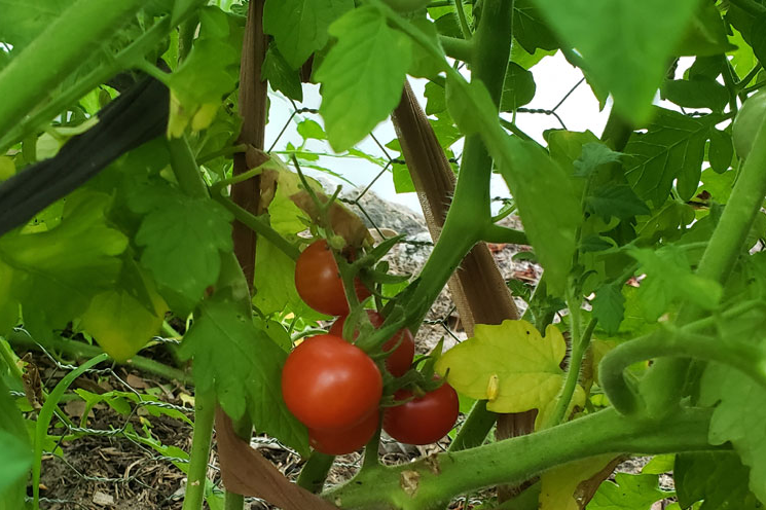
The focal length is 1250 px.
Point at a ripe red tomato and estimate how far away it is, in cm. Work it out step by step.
Pixel: (330, 384)
Endpoints: (283, 367), (378, 400)
Size in the image = sqrt((378 - 283)^2 + (400 - 367)^2) = 101 px
Actual size ≈ 2.9 cm
Distance = focal length * actual size / size in the image = 1250 * 2.9 / 101 = 35.9 cm
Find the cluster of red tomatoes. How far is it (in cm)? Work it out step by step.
Pixel: (354, 373)
Endpoints: (296, 262), (409, 443)
Size in the image = sqrt((409 - 296)^2 + (443 - 262)^2) = 213 px
Actual size ≈ 6.6 cm
Distance = focal length * actual size / size in the image = 1250 * 6.6 / 213 = 38.7 cm
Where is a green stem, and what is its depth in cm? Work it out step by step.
Pixel: (521, 458)
Endpoints: (330, 498), (709, 414)
Size in the image = sqrt((709 - 330)^2 + (498 - 414)^2) = 388 px
Actual size ≈ 11.6 cm
Distance = focal length * actual size / size in the image = 1250 * 11.6 / 388 = 37.4 cm
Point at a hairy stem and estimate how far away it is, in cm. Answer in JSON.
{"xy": [191, 499], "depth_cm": 41.8}
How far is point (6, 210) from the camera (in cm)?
29.7
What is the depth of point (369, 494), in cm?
40.1
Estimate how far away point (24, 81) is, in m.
0.27
